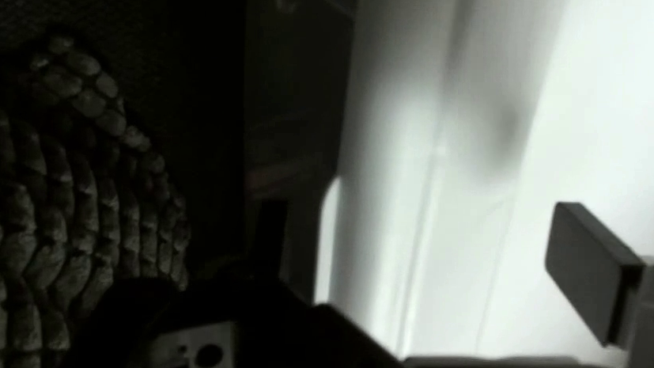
Pick the nearer of pixel (100, 74) and pixel (372, 51). Pixel (372, 51).
From the camera's viewpoint, is pixel (253, 65) closer in than pixel (440, 288)? (Y/N) N.
If you measured from the camera, would pixel (630, 100) or pixel (320, 236) be closer? Pixel (320, 236).
What's the range from the camera to pixel (418, 298)? About 176 mm.
how far between pixel (253, 65) and pixel (100, 74) About 69 mm.
